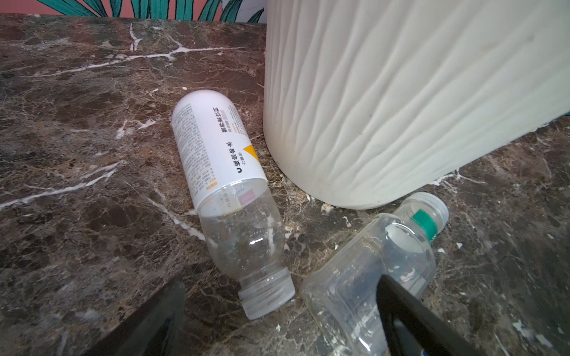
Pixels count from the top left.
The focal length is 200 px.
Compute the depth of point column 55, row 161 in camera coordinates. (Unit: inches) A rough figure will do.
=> Its depth is about 8 in.
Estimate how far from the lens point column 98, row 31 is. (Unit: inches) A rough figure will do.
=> That's 12 in.
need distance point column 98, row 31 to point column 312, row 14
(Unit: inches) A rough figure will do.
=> Straight line: 15 in.
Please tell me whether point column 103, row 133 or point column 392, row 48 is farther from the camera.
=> I think point column 103, row 133.
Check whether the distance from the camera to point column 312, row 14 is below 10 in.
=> yes
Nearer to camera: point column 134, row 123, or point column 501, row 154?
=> Pretty sure it's point column 134, row 123.
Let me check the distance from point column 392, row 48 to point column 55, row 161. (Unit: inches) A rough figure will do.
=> Straight line: 12 in.
